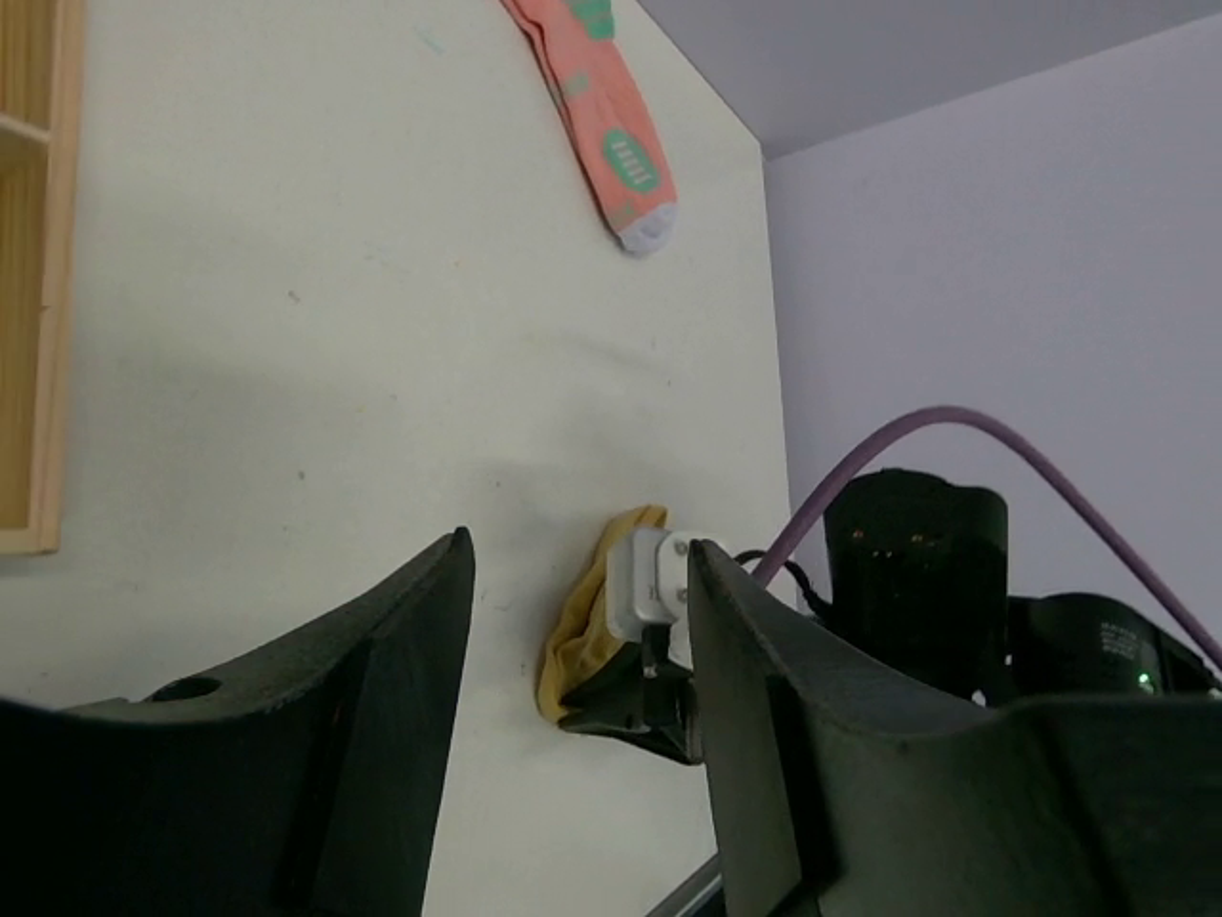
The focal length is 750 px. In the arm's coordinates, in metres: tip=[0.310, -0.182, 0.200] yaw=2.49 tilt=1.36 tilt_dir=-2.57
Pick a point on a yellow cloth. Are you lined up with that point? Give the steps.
Yellow cloth: at (579, 648)
Going straight down, the gripper lands at: (115, 595)
Offset right in the image ≈ 0.236 m
Offset up in the image ≈ -0.006 m
Image right, in the arm's axes = (cos(yaw), sin(yaw)) = (cos(2.49), sin(2.49)) = (-0.795, 0.606)
Image up, in the arm's axes = (-sin(yaw), cos(yaw)) = (-0.606, -0.795)
Move = offset right · image right + offset up · image up = 0.236 · (-0.795, 0.606) + (-0.006) · (-0.606, -0.795) = (-0.184, 0.148) m
New position = tip + move = (0.310, -0.182) + (-0.184, 0.148) = (0.126, -0.034) m
Length of the move = √((-0.184)² + 0.148²) = 0.236 m
Lined up (within 0.02 m)? 0.236 ≥ 0.02, so no
